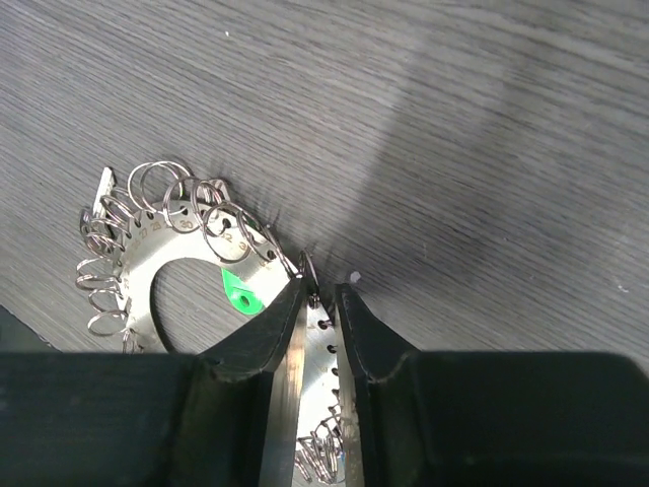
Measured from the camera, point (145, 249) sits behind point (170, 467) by 0.16 meters.
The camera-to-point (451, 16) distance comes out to 0.10 meters.
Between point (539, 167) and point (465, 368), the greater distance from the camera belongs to point (539, 167).
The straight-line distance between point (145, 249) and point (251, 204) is 0.07 meters.
